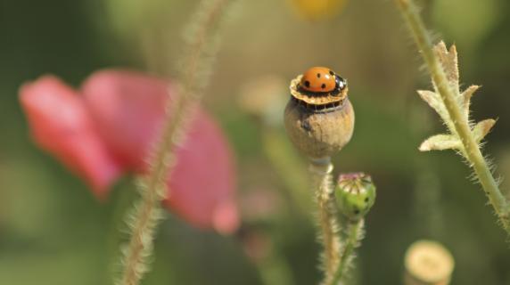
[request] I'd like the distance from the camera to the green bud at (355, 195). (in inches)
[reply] 9.3
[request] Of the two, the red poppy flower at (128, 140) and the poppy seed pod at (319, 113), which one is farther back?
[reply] red poppy flower
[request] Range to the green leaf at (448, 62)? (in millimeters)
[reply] 231
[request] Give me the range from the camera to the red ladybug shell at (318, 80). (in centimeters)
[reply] 22.4
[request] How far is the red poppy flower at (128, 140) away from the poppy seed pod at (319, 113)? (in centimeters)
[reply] 11.7
